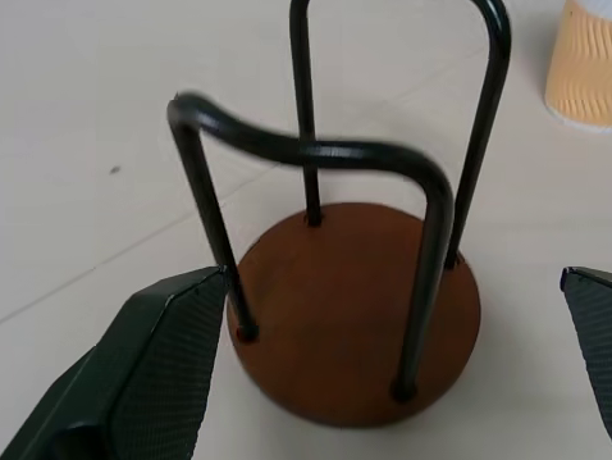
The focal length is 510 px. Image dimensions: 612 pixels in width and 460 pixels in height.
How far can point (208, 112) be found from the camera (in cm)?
10.2

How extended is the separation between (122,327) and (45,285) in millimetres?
197

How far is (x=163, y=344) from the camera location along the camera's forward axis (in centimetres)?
7.3

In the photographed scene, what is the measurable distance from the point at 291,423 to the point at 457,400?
0.062m

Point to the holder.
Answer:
(355, 271)

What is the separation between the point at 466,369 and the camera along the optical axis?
7.50 inches

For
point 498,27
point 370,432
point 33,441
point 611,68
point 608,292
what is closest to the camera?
point 33,441

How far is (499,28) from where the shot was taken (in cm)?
13.3

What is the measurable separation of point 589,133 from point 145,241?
0.831 feet

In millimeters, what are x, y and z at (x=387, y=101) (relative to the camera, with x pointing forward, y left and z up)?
(312, -50, 79)

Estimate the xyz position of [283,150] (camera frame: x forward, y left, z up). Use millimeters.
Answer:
(92, 4, 14)

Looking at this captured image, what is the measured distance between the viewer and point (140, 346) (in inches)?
2.70

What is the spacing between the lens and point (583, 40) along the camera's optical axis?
0.809 feet

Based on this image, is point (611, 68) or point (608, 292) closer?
point (608, 292)

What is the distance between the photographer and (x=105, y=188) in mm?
284

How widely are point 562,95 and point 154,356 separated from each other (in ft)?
0.920

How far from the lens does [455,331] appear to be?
195 mm

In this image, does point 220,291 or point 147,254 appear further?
point 147,254
